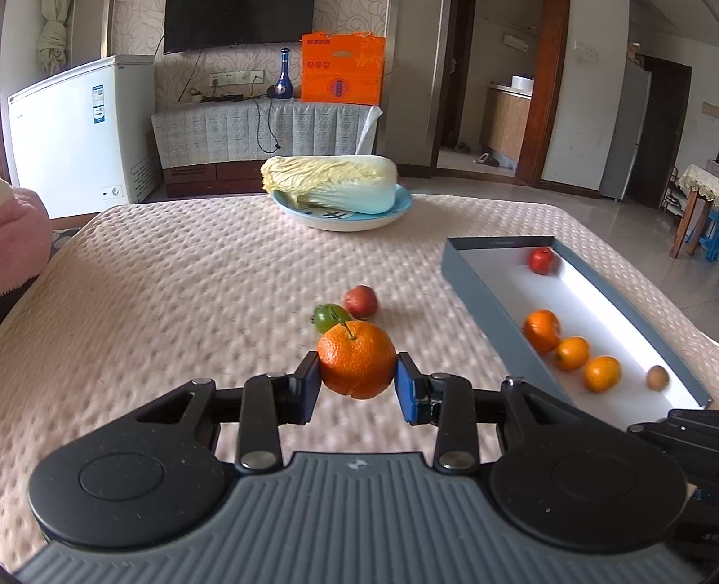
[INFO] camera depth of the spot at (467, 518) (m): 0.04
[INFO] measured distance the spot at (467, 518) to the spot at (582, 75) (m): 3.06
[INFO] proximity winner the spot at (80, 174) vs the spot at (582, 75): spot at (80, 174)
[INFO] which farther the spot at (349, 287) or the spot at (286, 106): spot at (286, 106)
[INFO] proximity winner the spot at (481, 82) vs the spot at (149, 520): spot at (149, 520)
